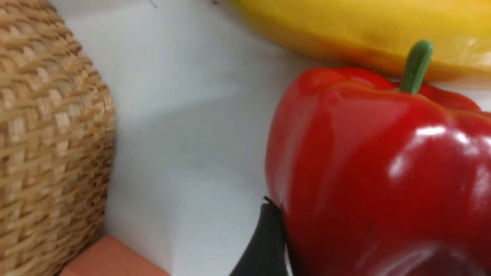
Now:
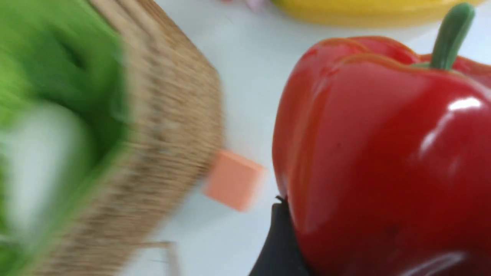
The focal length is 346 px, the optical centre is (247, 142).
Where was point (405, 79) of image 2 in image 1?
moved
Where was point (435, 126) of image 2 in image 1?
moved
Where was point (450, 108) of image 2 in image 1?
moved
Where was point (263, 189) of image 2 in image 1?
out of view
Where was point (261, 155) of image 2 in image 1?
[162, 260]
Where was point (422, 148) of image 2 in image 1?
moved
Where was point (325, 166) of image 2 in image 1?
moved
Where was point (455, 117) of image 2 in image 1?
moved
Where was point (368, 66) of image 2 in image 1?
moved
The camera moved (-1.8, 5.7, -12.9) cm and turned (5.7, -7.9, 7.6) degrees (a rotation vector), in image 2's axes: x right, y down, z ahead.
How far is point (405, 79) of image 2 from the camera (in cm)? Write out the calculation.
In image 1: it moved, so can't triangulate
Depth ~ 7.7 cm
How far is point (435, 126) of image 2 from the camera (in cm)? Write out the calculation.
In image 1: it moved, so can't triangulate
Depth ~ 6.9 cm
